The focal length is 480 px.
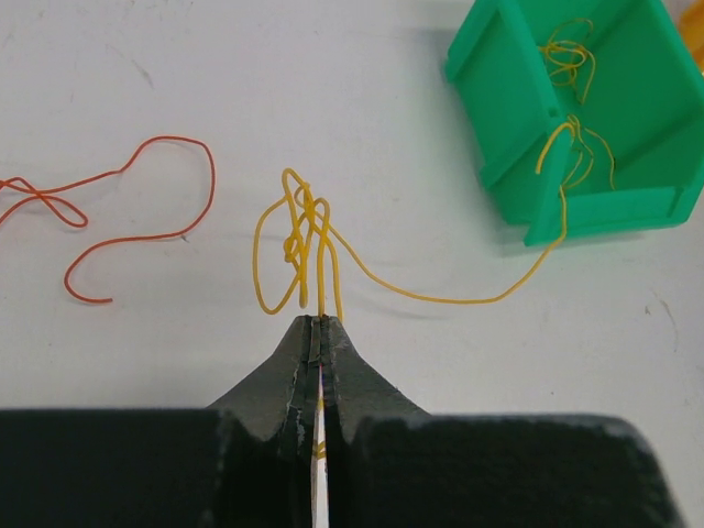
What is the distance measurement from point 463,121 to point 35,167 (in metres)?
0.286

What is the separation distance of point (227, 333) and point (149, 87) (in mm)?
177

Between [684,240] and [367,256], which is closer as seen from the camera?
[367,256]

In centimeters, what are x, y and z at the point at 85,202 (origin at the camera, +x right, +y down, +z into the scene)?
(-15.8, -3.6, 27.1)

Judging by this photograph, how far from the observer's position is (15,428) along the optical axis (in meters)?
0.031

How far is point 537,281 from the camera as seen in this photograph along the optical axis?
321 mm

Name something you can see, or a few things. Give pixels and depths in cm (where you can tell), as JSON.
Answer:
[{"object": "green bin", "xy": [602, 207], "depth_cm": 29.9}, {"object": "orange cable", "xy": [19, 204]}, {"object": "yellow cable", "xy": [307, 237]}]

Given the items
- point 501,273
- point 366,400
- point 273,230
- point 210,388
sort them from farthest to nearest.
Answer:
point 501,273
point 273,230
point 210,388
point 366,400

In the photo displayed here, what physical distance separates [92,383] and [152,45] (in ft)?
0.758

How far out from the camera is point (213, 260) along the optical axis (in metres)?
0.277

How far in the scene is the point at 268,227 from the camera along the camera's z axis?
29.2 cm

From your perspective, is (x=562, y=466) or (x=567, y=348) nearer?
(x=562, y=466)

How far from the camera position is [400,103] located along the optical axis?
34.8 centimetres

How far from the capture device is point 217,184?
0.967 ft

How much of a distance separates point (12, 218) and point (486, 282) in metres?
0.287

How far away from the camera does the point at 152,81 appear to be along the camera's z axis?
1.029ft

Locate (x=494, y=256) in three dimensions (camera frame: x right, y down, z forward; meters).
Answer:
(0.093, -0.004, 0.320)

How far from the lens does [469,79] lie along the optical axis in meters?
0.344
